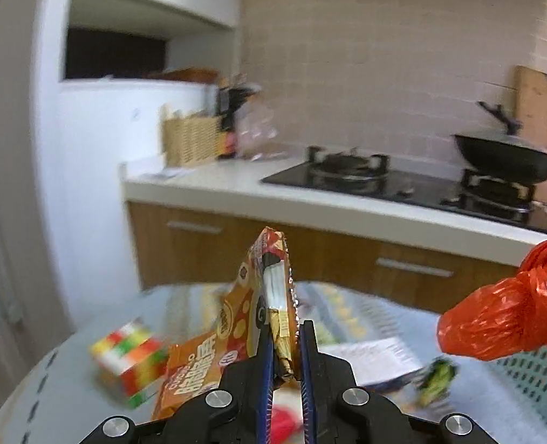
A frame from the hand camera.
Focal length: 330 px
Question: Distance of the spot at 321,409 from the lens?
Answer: 7.2 cm

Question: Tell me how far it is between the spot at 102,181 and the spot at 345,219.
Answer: 56.2 cm

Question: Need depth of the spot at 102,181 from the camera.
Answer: 71.8 cm

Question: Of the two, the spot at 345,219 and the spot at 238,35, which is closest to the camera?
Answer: the spot at 345,219

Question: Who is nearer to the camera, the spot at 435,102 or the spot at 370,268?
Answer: the spot at 370,268

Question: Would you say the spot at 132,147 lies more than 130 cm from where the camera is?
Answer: no

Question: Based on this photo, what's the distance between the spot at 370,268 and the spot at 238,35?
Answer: 102.5 cm

